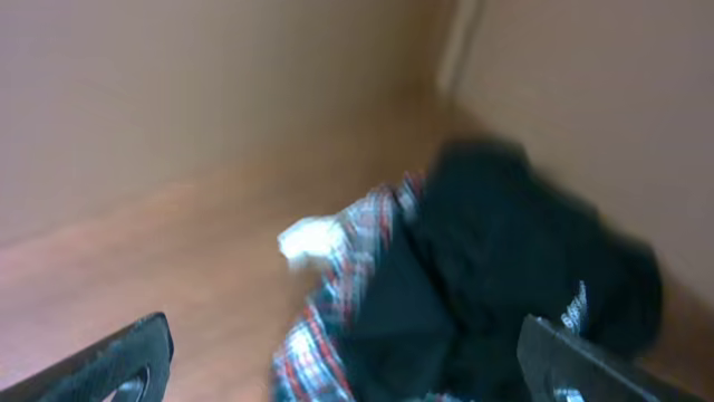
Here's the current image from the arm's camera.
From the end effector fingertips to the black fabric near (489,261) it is 255 millimetres.
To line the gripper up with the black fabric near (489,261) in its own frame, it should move 118 millimetres right and 111 millimetres down.
